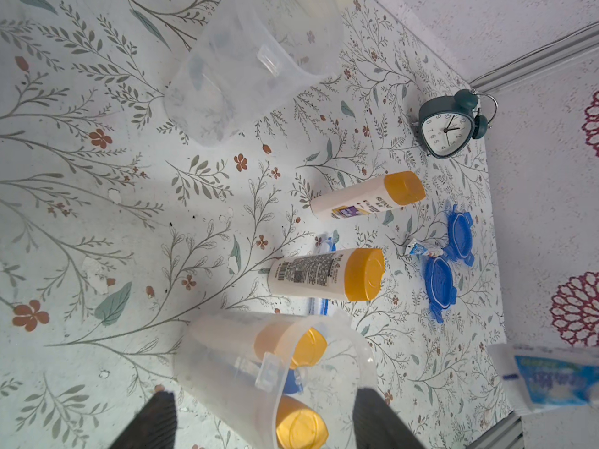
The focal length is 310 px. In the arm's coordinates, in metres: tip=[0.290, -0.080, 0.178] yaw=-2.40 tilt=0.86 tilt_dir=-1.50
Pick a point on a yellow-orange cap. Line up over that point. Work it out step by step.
Yellow-orange cap: at (366, 266)
Where the gripper would land: (139, 336)
Offset right in the picture ≈ 0.131 m
Offset up in the picture ≈ 0.047 m
Picture right, in the arm's axes = (cos(yaw), sin(yaw)) = (cos(-2.40), sin(-2.40)) = (-0.737, -0.675)
Picture up, in the arm's axes = (-sin(yaw), cos(yaw)) = (0.675, -0.737)
Move = offset right × picture right + offset up × picture up = 0.131 × (-0.737, -0.675) + 0.047 × (0.675, -0.737) = (-0.065, -0.123) m
Goal = tip + move = (0.290, -0.080) + (-0.065, -0.123) = (0.225, -0.203) m
Distance to move = √((-0.065)² + (-0.123)²) = 0.139 m
Lined up to begin with (within 0.02 m)? 0.139 ≥ 0.02, so no
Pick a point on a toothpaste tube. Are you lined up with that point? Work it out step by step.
Toothpaste tube: at (415, 249)
Where the gripper would land: (139, 336)
Offset right in the picture ≈ 0.395 m
Offset up in the picture ≈ 0.085 m
Picture right, in the arm's axes = (cos(yaw), sin(yaw)) = (cos(-2.40), sin(-2.40)) = (-0.737, -0.675)
Picture up, in the arm's axes = (-sin(yaw), cos(yaw)) = (0.675, -0.737)
Move = offset right × picture right + offset up × picture up = 0.395 × (-0.737, -0.675) + 0.085 × (0.675, -0.737) = (-0.234, -0.329) m
Goal = tip + move = (0.290, -0.080) + (-0.234, -0.329) = (0.056, -0.409) m
Distance to move = √((-0.234)² + (-0.329)²) = 0.404 m
Lined up (within 0.02 m)? 0.404 ≥ 0.02, so no
